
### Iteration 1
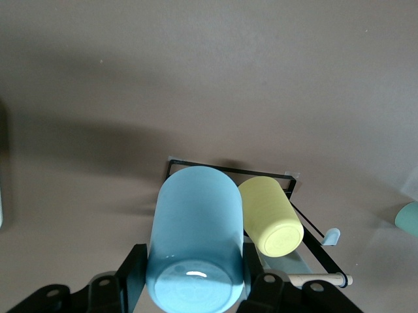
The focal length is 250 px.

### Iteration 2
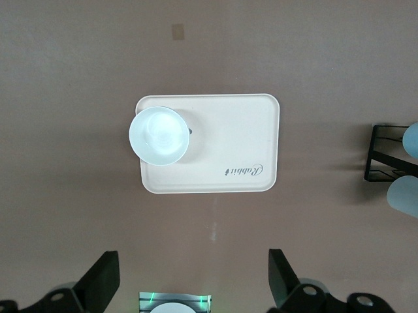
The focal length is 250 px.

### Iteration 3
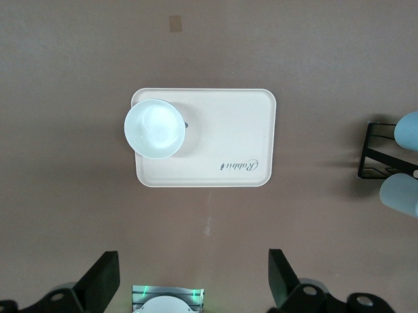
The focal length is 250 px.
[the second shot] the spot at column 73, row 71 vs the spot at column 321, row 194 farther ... spot at column 321, row 194
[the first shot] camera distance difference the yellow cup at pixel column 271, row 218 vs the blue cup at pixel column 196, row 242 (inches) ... 6.1
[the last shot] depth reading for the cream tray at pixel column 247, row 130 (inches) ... 22.1
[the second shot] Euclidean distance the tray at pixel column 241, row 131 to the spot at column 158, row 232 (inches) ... 12.5
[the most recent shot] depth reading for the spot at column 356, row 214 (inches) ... 24.7
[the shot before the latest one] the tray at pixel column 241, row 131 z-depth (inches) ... 22.0
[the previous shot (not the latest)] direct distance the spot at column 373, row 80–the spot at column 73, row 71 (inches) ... 25.0
